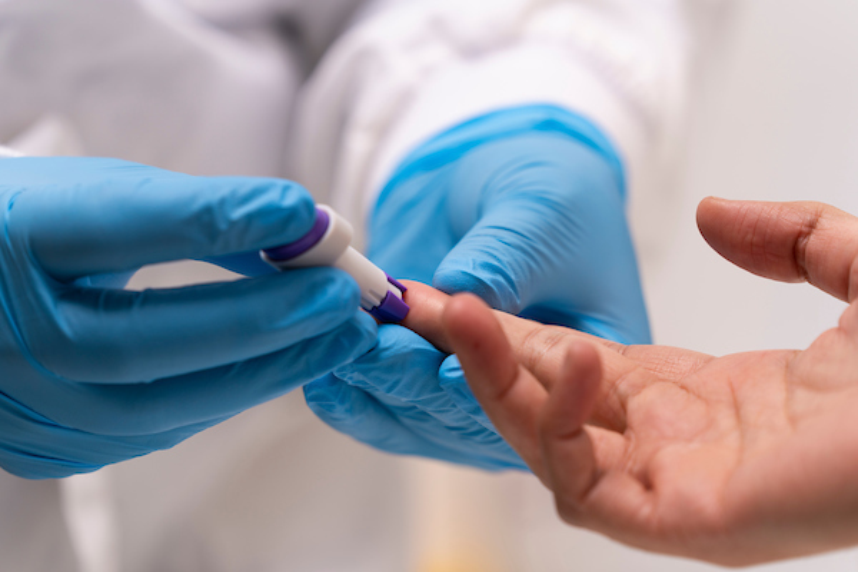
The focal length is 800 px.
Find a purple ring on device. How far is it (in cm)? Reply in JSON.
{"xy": [302, 242], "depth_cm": 21.1}
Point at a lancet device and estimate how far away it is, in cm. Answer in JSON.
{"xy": [343, 259], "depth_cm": 21.9}
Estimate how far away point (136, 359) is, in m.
0.206
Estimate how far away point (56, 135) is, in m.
0.307
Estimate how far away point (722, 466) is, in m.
0.193
